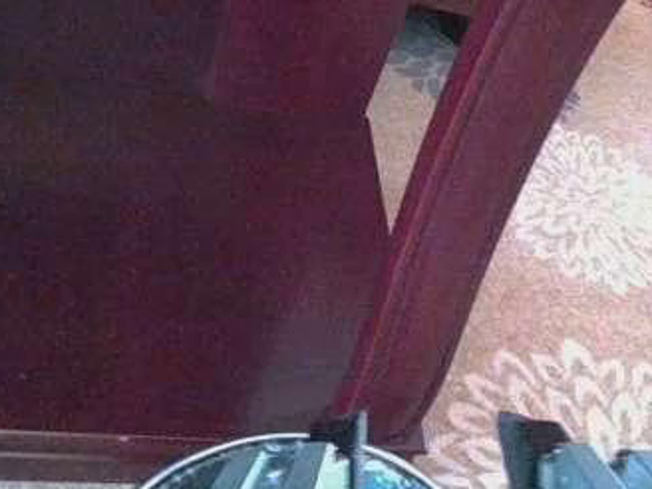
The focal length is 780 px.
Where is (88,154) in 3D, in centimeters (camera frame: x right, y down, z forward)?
(-22.2, -8.5, 75.7)

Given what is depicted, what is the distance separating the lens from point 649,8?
63.55 inches

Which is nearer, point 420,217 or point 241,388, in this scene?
point 420,217

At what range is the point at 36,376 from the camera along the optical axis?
1.966 ft

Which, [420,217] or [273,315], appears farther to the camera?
[273,315]

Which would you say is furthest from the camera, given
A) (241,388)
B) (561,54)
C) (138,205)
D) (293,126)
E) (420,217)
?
(293,126)

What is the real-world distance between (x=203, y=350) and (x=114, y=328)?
7.3 cm

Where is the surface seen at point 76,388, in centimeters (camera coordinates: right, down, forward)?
(-18.7, 10.9, 60.2)

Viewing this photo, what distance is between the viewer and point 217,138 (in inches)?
32.41

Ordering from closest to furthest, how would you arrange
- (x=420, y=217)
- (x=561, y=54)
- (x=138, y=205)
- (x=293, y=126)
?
(x=561, y=54)
(x=420, y=217)
(x=138, y=205)
(x=293, y=126)

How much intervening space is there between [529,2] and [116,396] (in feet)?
1.354

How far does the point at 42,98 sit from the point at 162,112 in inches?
4.44

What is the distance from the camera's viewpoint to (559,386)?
32.67 inches

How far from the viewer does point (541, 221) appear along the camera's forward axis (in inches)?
40.02

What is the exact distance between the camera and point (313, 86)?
0.868 meters

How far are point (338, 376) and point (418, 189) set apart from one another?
22.8 cm

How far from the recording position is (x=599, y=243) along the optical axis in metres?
1.021

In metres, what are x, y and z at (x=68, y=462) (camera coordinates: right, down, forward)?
(-0.194, 0.165, 0.604)

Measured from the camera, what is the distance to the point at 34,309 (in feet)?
2.086

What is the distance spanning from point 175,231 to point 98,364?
157 millimetres

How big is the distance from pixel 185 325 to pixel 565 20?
0.396 meters

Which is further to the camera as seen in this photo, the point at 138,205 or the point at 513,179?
the point at 138,205

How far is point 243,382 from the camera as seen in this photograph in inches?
25.34
